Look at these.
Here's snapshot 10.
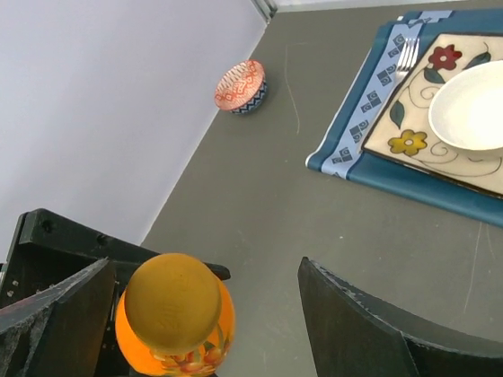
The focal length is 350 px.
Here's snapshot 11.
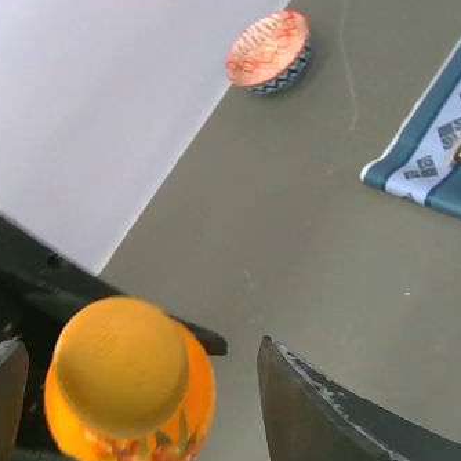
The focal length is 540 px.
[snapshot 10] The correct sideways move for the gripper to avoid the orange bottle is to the right.
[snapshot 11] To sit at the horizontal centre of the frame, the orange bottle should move right.
